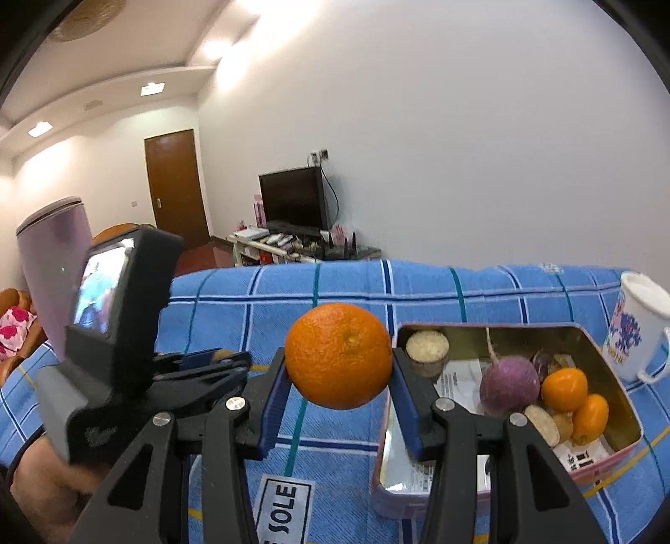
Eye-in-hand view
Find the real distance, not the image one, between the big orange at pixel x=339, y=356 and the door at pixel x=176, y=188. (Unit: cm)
Around 460.8 centimeters
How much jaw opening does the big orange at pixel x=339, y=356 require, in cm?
Around 4.4 centimeters
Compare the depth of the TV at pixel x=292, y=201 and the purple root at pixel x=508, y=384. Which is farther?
The TV
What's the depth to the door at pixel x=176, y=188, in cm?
Around 342.4 centimeters
